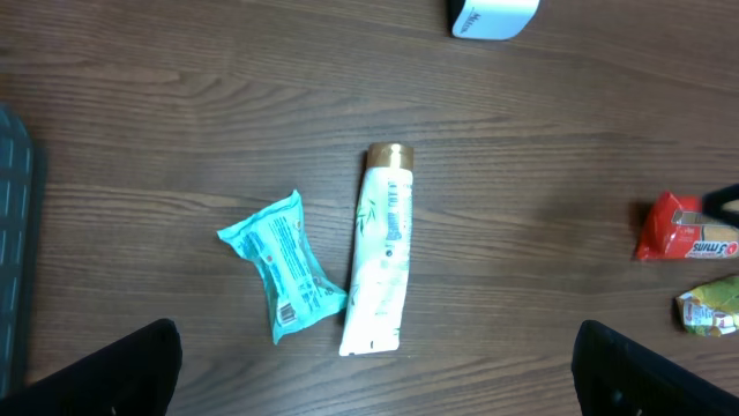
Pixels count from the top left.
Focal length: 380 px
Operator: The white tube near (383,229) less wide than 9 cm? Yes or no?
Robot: yes
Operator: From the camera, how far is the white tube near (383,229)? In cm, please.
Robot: Around 36.5 cm.
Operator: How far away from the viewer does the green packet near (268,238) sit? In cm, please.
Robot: Estimated at 35.1 cm.
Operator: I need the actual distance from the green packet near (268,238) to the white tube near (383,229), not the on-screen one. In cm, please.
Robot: That's roughly 11.0 cm.
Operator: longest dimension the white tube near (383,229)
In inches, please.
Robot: It comes to about 8.2 in.
